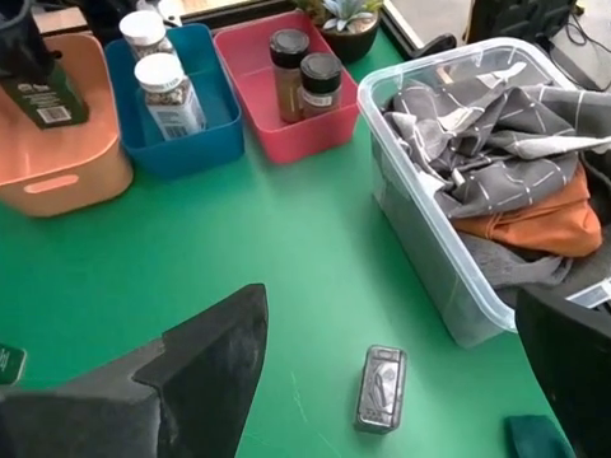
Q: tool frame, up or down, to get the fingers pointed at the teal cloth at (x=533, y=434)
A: down
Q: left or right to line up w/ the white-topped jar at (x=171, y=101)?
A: left
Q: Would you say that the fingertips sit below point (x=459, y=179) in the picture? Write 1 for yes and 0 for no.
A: 1
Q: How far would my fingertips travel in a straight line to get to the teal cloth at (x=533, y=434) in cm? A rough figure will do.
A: 32
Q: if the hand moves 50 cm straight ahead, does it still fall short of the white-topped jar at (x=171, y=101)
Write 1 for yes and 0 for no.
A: 0
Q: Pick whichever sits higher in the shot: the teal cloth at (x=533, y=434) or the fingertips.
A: the fingertips
